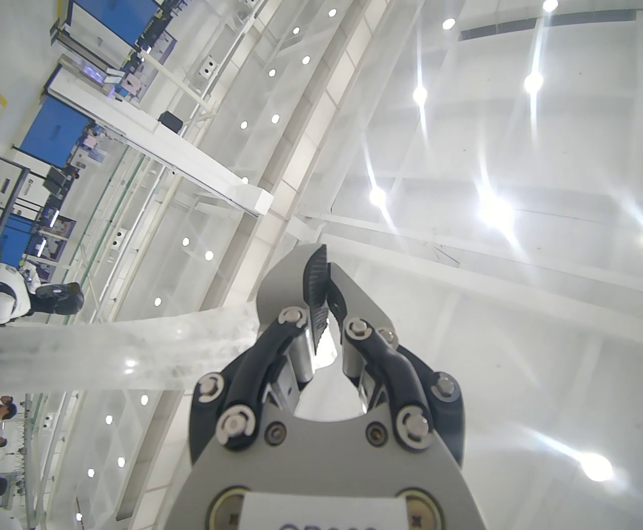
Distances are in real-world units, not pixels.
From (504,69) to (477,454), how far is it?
1023.8 cm

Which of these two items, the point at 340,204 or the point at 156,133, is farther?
the point at 340,204

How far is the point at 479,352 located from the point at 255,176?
27.592ft

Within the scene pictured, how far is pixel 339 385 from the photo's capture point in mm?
6455

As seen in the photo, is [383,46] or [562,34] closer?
[562,34]

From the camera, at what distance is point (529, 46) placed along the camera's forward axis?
6.064m

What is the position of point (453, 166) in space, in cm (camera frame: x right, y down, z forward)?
(355.6, -279.7, 670.2)

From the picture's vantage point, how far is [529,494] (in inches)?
178.04

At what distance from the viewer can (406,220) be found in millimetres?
7139

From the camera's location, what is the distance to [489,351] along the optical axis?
5528 mm

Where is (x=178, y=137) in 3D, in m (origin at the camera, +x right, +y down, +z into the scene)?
(-3.747, -3.191, 5.789)

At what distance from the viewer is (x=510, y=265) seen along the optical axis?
561.5 cm

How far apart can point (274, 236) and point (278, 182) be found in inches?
70.42

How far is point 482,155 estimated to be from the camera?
6.342 m

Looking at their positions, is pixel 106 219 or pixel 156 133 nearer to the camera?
pixel 156 133

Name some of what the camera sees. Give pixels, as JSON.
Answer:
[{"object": "tape", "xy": [125, 347]}]

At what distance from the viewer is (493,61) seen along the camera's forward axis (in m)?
6.561

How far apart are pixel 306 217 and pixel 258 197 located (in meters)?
2.157
